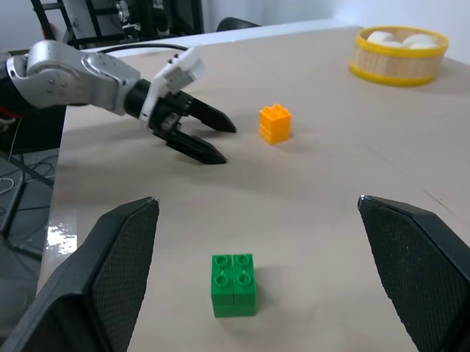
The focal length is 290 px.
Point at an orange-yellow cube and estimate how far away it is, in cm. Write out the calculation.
Location: (275, 119)
Endpoints: (275, 104), (275, 143)
Apparent size = 143 - 104 = 39 px
Actual size: about 4.9 cm
Depth = focal length * actual size / apparent size = 290 * 4.9 / 39 = 36.4 cm
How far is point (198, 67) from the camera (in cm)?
31.9
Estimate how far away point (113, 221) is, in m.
0.074
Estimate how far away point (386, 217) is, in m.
0.085
